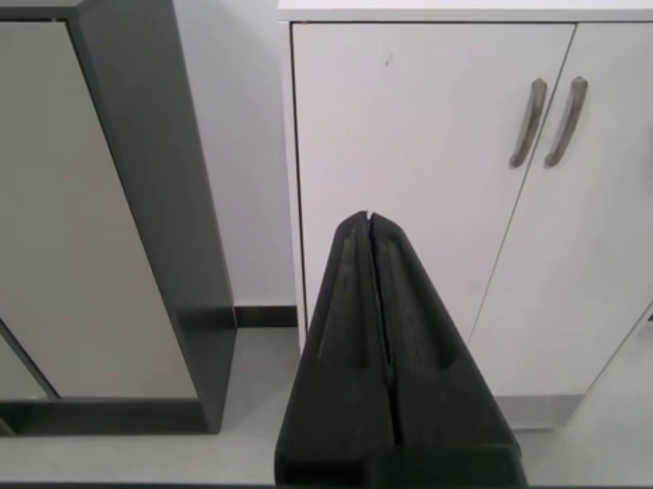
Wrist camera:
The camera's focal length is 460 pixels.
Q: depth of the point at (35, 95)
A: 45.0 cm
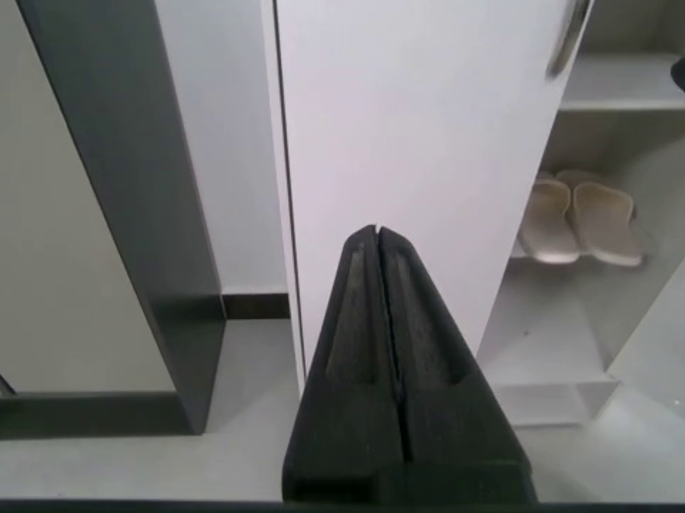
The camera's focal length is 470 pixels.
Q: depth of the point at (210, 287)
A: 86.6 cm
